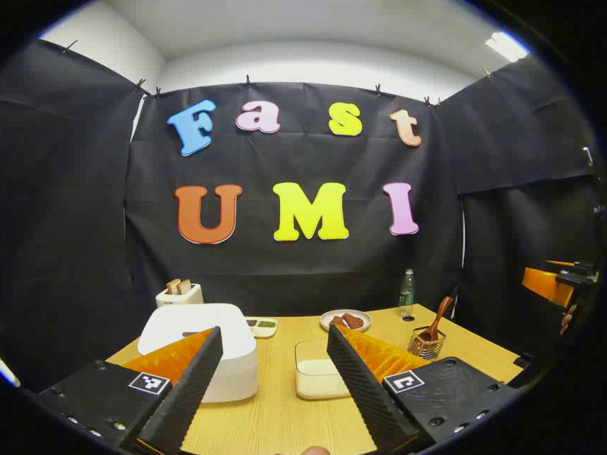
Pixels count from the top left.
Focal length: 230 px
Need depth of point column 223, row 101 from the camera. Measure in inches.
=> about 38.4in
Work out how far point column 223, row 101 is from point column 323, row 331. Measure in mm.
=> about 1321mm
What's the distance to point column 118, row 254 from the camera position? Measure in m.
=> about 0.750m
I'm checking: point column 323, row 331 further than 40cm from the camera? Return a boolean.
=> true
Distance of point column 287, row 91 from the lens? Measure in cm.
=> about 101.8cm
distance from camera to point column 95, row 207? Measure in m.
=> about 0.635m
